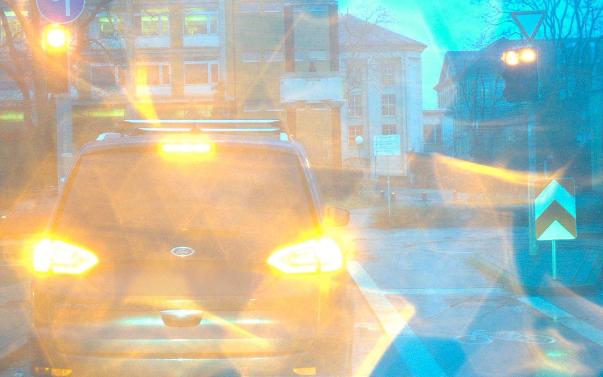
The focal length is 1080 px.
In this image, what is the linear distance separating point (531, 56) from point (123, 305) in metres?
8.85

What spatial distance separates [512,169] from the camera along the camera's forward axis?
43.7ft

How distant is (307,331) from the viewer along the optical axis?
557cm

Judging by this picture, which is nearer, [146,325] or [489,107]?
[146,325]

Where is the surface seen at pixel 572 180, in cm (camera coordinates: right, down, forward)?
(335, -5, 1321)

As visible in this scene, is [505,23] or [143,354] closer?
[143,354]

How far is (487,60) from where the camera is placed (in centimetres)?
1326

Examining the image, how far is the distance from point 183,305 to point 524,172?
8499 mm

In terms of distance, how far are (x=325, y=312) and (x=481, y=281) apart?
26.5 ft

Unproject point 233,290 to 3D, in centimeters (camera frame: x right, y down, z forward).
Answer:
(-33, 54, 549)

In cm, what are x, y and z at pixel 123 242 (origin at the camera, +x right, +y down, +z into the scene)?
(-90, 29, 551)

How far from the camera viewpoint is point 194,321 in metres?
5.50

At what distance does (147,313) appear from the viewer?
216 inches

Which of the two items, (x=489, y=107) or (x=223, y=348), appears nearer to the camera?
(x=223, y=348)

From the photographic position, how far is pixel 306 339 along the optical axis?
18.3 feet

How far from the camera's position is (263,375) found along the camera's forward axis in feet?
18.1

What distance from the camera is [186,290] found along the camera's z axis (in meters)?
5.51

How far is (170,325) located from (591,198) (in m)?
8.82

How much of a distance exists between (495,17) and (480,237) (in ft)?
14.6

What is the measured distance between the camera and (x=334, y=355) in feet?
18.2

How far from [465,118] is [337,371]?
8.22 m
